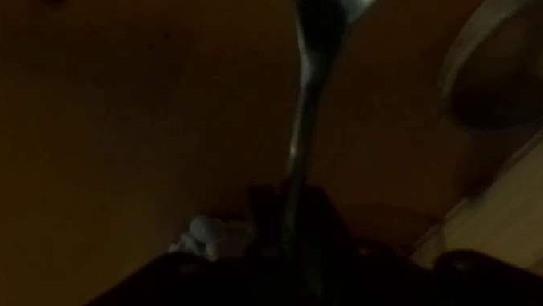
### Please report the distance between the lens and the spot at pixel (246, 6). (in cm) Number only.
20.5

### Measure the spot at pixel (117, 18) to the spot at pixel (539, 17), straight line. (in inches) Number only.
5.7

